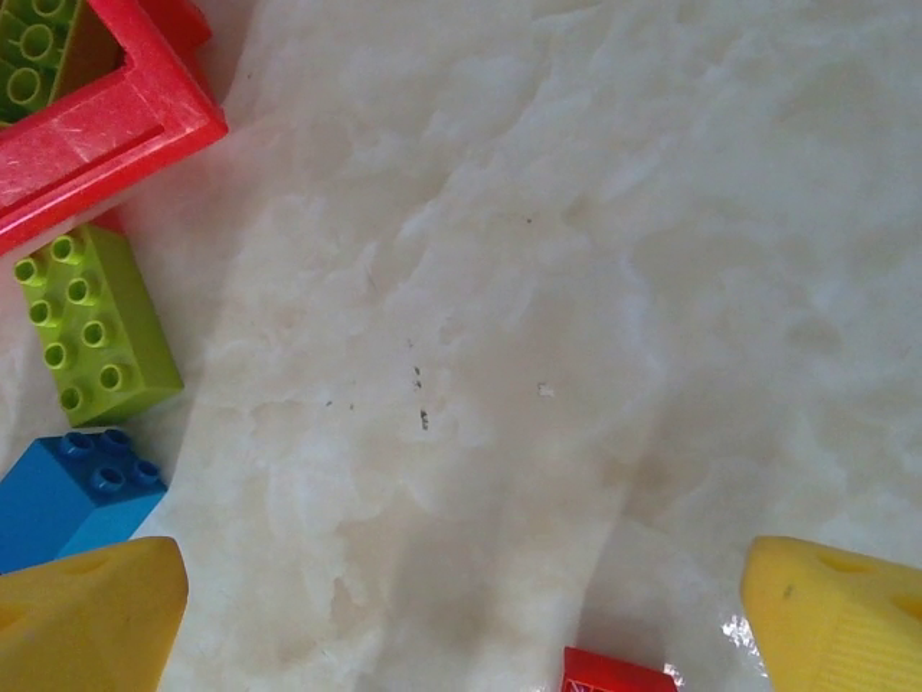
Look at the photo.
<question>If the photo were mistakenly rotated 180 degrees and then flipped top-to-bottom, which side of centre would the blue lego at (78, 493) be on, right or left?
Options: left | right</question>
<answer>right</answer>
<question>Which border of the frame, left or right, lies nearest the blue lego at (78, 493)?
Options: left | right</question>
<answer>left</answer>
